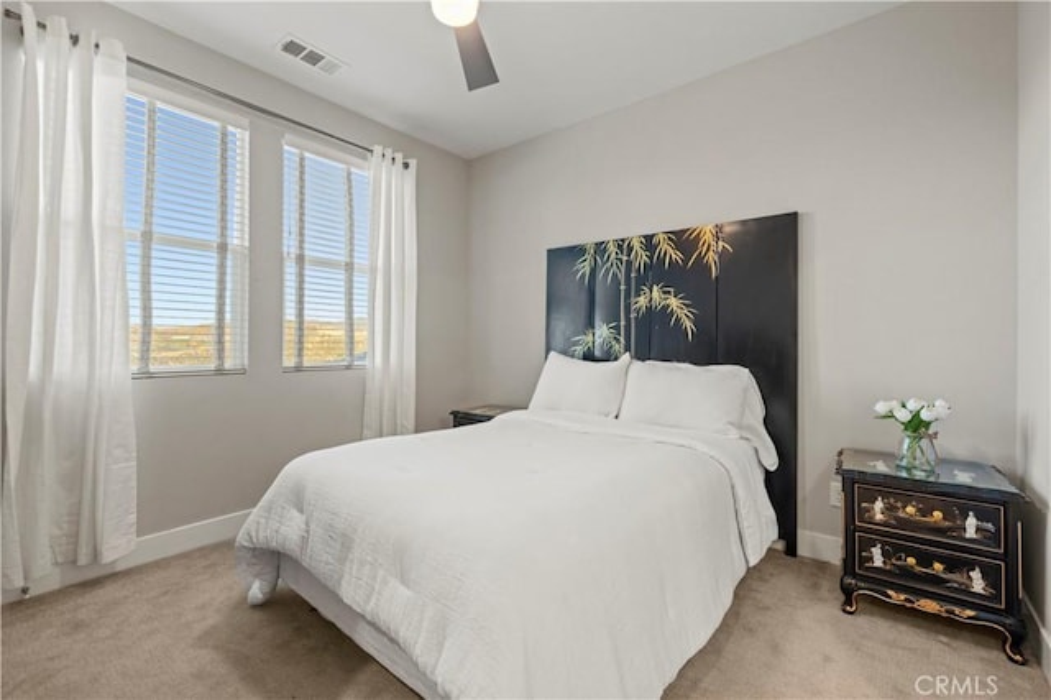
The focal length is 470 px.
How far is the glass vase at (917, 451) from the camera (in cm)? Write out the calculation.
Edges: (917, 433), (917, 474)
True span ≈ 17.5 cm
Span in the image = 474 - 433 = 41 px
Depth = focal length * true span / span in the image = 470 * 17.5 / 41 = 200.6 cm
